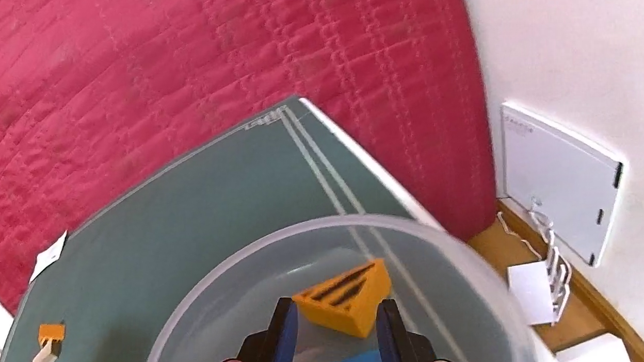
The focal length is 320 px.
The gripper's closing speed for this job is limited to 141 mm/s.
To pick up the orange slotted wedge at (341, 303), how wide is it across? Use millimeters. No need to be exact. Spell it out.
fifty-two millimetres
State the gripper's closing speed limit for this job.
141 mm/s
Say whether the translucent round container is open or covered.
The translucent round container is open at the top.
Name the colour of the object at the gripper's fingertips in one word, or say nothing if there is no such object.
Orange
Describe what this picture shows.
A gripper's two dark fingers are at an orange wedge with dark slots over a translucent round container on a dark green surface, with a red quilted cloth behind and a white panel and cables to the right.
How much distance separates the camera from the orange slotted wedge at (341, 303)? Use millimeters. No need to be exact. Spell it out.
one hundred sixty-nine millimetres
